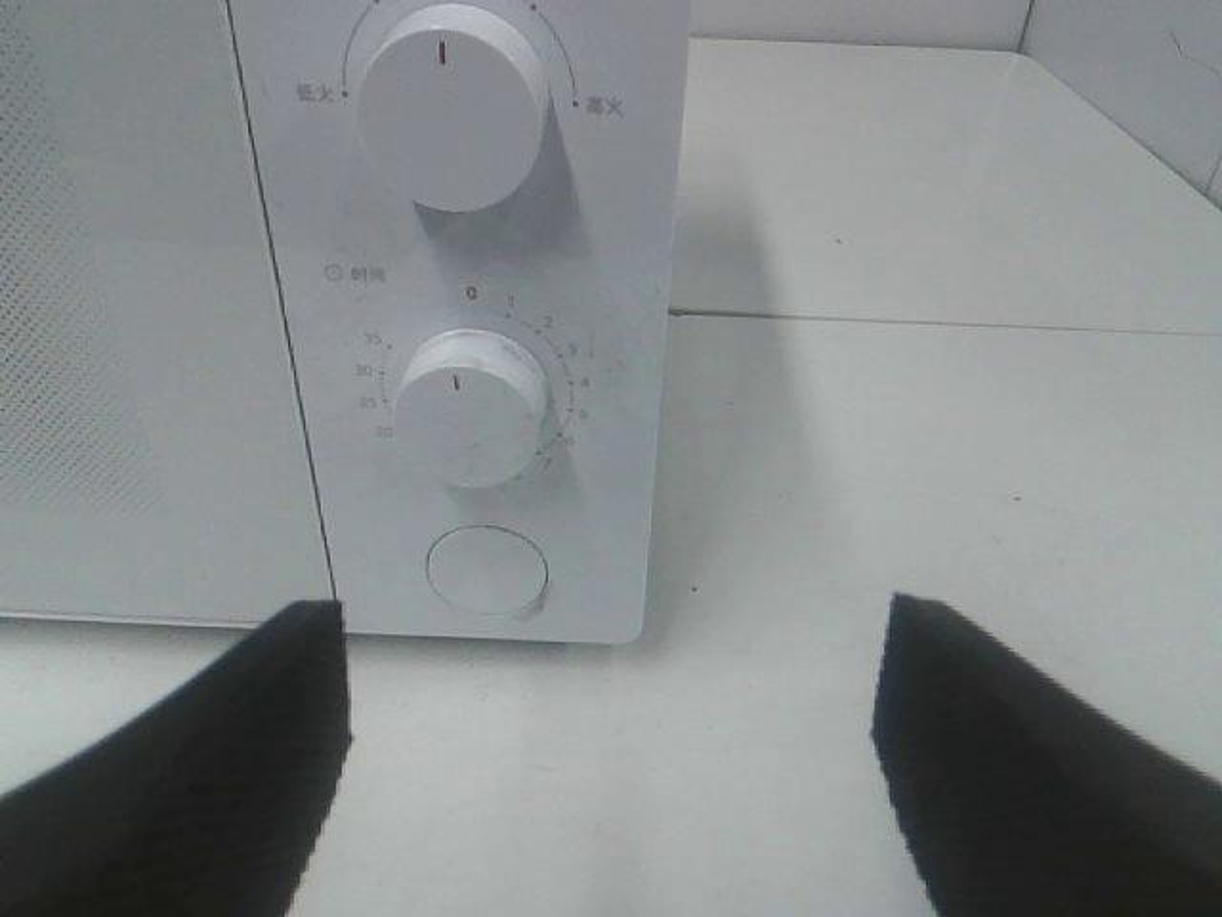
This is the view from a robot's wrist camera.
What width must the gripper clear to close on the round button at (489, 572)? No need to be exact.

0.03 metres

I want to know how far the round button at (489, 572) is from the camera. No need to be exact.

0.28 metres

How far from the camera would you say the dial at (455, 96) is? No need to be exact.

0.18 metres

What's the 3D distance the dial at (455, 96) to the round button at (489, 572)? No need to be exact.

0.14 metres

